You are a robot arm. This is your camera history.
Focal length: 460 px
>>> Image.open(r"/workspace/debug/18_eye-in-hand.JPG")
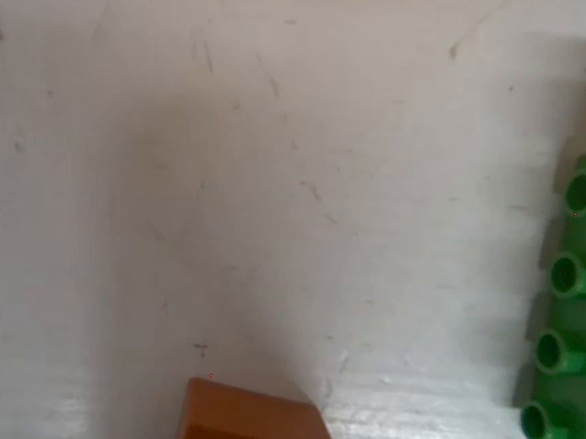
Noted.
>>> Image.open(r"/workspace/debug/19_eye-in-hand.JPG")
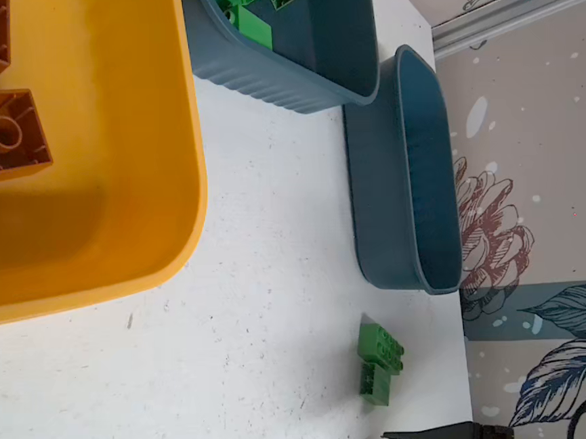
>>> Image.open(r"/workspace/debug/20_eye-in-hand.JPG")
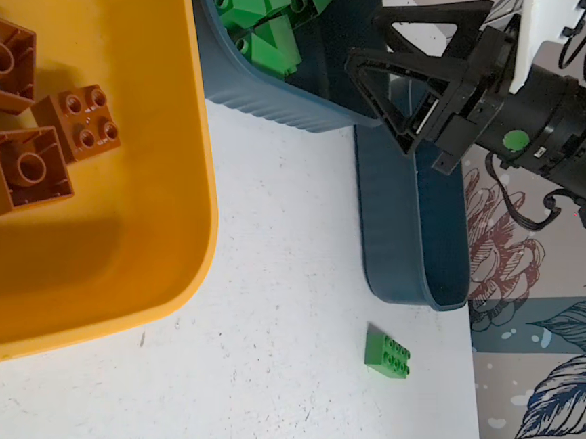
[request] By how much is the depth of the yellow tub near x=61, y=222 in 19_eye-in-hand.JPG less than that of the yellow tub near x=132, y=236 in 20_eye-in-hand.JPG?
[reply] 3.4 cm.
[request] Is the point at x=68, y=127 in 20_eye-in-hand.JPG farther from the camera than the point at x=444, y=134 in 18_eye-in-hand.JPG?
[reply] Yes.
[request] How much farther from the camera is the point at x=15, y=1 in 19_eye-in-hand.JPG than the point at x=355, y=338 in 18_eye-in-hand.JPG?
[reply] 10.8 cm.
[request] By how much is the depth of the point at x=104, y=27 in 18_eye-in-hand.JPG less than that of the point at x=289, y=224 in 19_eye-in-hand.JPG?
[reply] 31.2 cm.
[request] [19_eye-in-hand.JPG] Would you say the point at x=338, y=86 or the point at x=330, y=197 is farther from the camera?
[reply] The point at x=330, y=197.
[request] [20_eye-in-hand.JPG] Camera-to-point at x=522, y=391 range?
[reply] 81.0 cm.
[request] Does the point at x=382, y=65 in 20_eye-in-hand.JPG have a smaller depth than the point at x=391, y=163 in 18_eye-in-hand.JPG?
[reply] No.
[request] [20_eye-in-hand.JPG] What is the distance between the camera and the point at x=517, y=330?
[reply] 82.5 cm.
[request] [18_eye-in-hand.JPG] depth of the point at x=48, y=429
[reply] 9.5 cm.
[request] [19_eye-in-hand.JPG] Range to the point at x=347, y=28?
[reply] 45.1 cm.
